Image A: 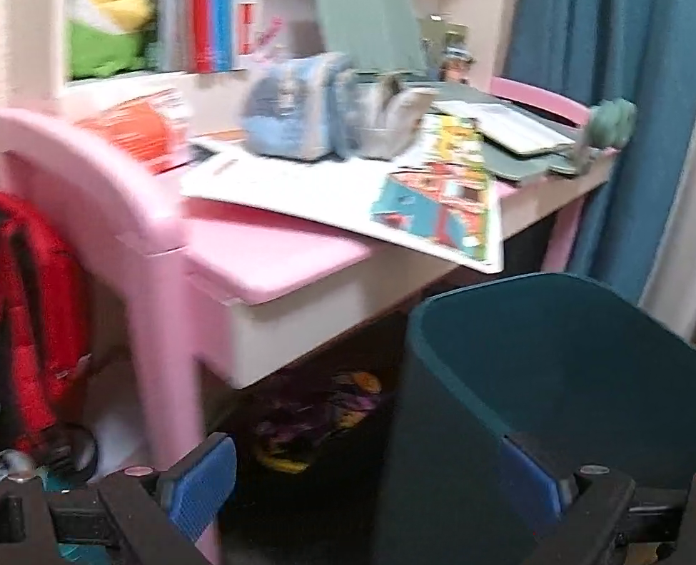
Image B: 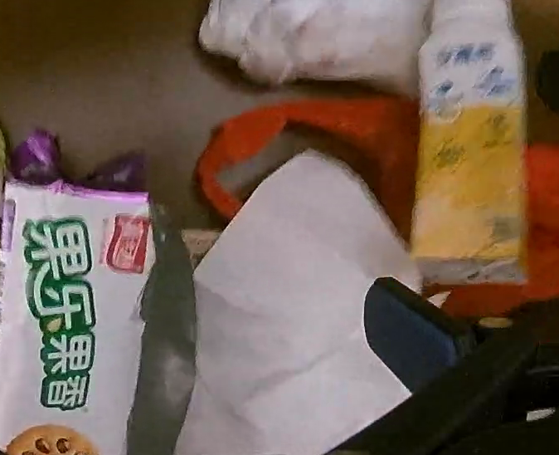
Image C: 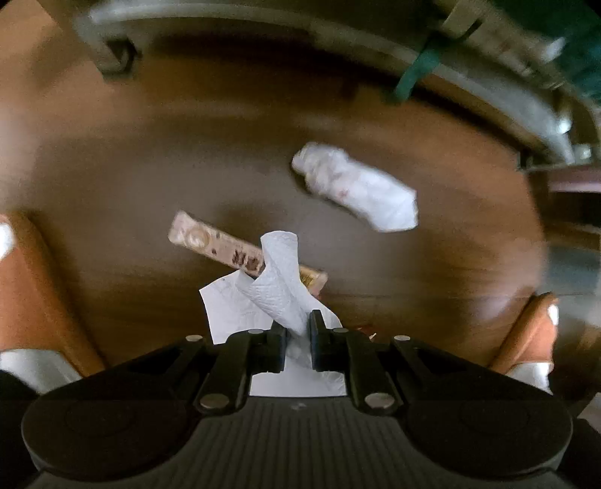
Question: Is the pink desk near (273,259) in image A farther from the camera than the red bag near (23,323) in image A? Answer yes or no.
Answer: no

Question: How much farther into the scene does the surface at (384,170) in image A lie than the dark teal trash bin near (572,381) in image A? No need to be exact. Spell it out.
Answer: seven centimetres

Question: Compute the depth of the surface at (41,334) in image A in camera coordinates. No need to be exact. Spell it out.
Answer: fifty-seven centimetres

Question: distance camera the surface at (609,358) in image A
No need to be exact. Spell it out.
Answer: forty-four centimetres

